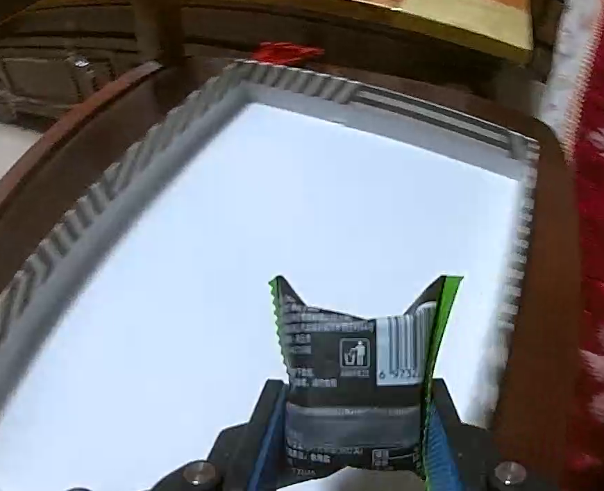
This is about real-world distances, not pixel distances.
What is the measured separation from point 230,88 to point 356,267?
0.175m

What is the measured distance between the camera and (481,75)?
0.464 meters

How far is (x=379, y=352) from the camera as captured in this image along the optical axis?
94 millimetres

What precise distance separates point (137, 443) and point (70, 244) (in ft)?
0.368

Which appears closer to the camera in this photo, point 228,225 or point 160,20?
point 228,225

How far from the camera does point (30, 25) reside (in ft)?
2.392

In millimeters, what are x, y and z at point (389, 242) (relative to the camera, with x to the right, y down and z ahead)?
(49, -2, 234)

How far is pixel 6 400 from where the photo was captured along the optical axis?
17.5 cm

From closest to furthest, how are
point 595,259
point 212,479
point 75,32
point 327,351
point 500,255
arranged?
point 212,479 → point 327,351 → point 500,255 → point 595,259 → point 75,32

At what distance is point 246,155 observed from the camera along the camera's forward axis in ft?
0.925

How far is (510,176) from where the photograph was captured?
265 millimetres

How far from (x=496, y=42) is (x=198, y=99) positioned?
343 mm

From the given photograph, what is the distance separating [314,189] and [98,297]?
14.2cm

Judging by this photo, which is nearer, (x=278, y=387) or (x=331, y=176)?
(x=278, y=387)

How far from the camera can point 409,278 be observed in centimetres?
21.9

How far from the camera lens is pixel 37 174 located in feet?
0.953

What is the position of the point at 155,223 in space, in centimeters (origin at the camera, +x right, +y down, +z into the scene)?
(-8.8, -1.4, 24.6)

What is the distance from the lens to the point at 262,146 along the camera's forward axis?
287 mm

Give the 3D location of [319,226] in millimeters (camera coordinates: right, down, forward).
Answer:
(10, -11, 243)

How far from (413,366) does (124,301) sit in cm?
17.0

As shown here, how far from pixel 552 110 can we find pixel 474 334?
366 millimetres

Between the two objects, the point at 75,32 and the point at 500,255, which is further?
the point at 75,32

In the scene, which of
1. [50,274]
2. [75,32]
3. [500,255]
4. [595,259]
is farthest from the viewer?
[75,32]
